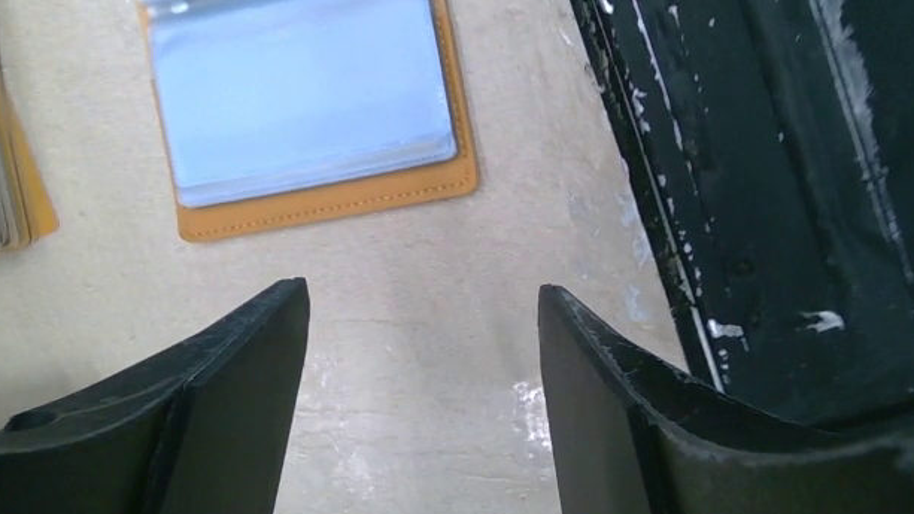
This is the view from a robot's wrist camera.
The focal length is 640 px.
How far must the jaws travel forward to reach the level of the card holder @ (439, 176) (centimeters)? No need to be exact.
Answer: About 6 centimeters
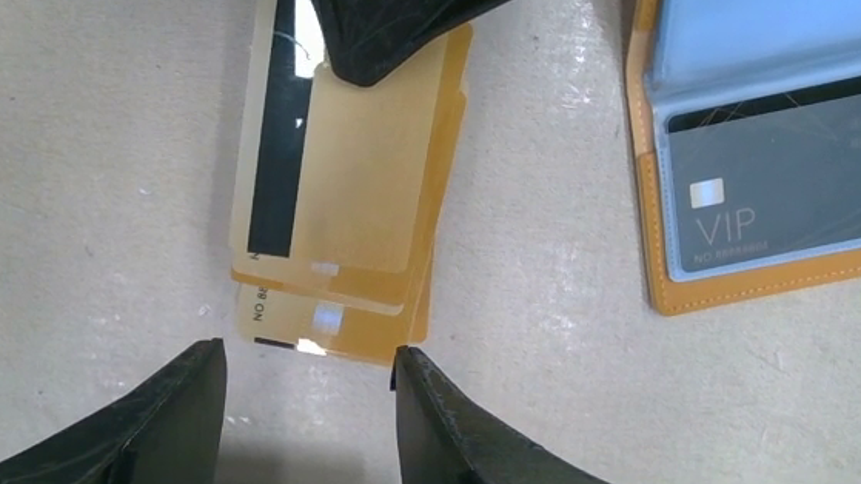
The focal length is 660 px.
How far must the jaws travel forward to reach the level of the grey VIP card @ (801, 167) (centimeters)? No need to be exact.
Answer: About 8 centimeters
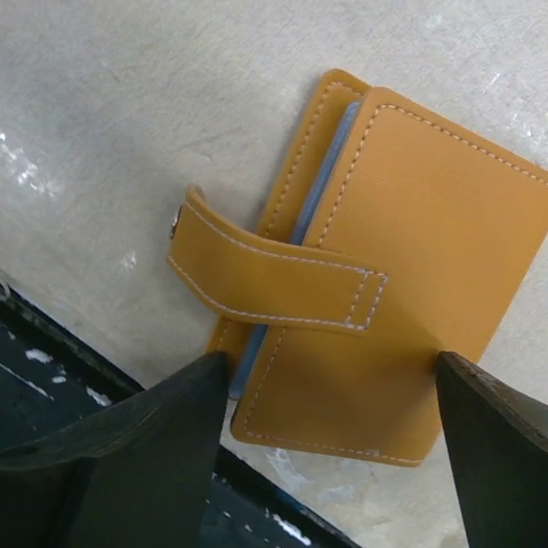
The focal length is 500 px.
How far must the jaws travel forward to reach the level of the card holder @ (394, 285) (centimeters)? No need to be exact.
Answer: About 1 centimeter
